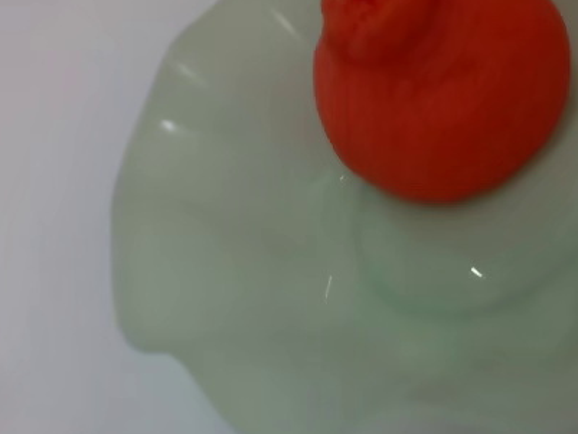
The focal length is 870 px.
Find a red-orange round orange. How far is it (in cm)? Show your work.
Location: (443, 65)
Edges: (314, 80), (570, 80)
Apparent size = 570 - 314 = 256 px
Real size: about 8.1 cm
Depth = focal length * real size / apparent size = 870 * 8.1 / 256 = 27.5 cm
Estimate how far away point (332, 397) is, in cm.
28.0
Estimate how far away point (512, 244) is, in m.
0.28
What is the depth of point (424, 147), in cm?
26.7
